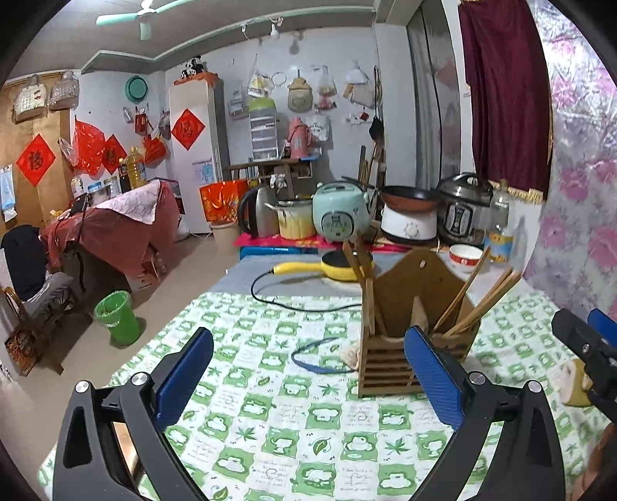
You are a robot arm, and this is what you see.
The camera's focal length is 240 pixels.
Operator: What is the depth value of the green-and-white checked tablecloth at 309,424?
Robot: 25.3 cm
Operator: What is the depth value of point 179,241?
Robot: 241.5 cm
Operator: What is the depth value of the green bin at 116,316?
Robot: 93.1 cm
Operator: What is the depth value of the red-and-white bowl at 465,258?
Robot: 59.0 cm
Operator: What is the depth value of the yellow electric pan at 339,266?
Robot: 63.5 cm
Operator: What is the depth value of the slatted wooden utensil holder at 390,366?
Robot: 25.9 cm
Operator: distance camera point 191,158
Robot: 204.4 cm
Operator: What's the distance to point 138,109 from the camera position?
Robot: 177.9 cm
